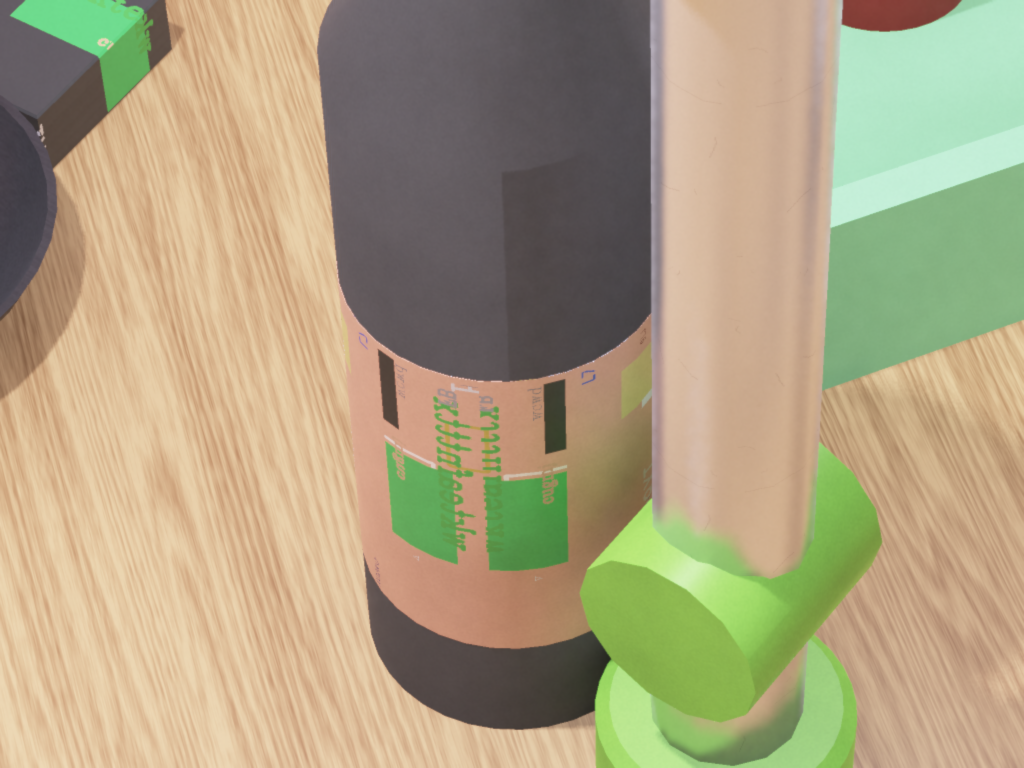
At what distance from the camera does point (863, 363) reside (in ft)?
3.559

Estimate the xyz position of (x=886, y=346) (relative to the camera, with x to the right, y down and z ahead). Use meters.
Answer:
(0.117, -0.012, 1.083)

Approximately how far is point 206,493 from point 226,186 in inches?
5.11

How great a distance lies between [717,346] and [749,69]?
0.302 ft

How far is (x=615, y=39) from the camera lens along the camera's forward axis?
83.2cm

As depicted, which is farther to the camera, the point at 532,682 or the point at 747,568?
the point at 532,682

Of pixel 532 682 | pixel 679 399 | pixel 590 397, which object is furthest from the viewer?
pixel 532 682

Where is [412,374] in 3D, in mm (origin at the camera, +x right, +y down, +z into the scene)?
(-26, -2, 896)

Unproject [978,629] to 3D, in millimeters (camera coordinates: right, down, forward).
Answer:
(137, 72, 1025)

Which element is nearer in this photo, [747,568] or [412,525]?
[747,568]

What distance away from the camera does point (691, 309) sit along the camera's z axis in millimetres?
818

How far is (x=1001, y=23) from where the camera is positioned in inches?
46.72

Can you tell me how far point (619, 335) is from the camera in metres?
0.892

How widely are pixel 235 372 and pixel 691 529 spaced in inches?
10.12

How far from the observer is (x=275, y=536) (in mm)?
1054

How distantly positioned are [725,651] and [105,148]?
1.191 feet

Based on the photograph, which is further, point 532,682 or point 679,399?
point 532,682

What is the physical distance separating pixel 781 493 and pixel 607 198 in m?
0.087

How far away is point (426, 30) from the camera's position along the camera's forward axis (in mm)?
820

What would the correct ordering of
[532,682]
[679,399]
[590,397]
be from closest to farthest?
[679,399], [590,397], [532,682]

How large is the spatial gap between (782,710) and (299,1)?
14.69 inches

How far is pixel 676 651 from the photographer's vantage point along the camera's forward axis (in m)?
0.906

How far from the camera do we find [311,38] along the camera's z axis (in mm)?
1194
